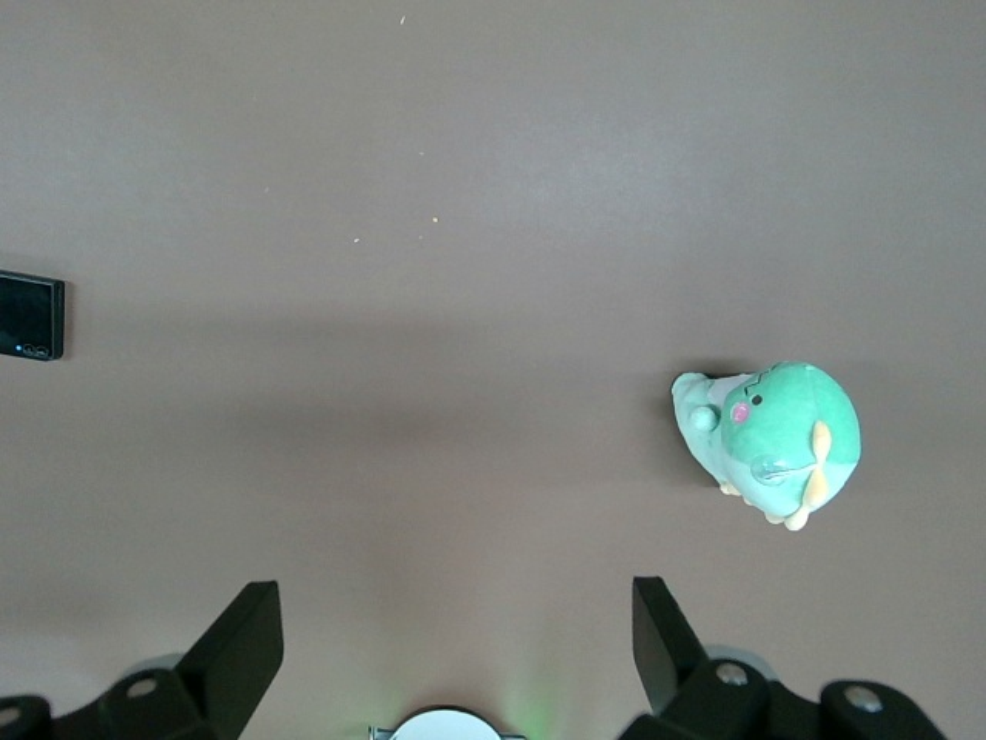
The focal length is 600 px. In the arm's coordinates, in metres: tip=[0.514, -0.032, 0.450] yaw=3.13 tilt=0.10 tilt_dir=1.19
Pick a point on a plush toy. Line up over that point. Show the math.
Plush toy: at (772, 432)
Where the gripper would land: (497, 339)
Offset right in the image ~ 0.213 m
Offset up in the image ~ -0.049 m
Image right, in the arm's axes = (cos(yaw), sin(yaw)) = (cos(3.13), sin(3.13)) = (-1.000, 0.012)
Image up, in the arm's axes = (-sin(yaw), cos(yaw)) = (-0.012, -1.000)
Move = offset right * image right + offset up * image up = 0.213 * (-1.000, 0.012) + (-0.049) * (-0.012, -1.000) = (-0.212, 0.052) m
Goal = tip + move = (0.514, -0.032) + (-0.212, 0.052) = (0.302, 0.020) m
Distance to move = sqrt((-0.212)**2 + 0.052**2) = 0.218 m
Lined up before moving (within 0.02 m)? 0.218 >= 0.02, so no
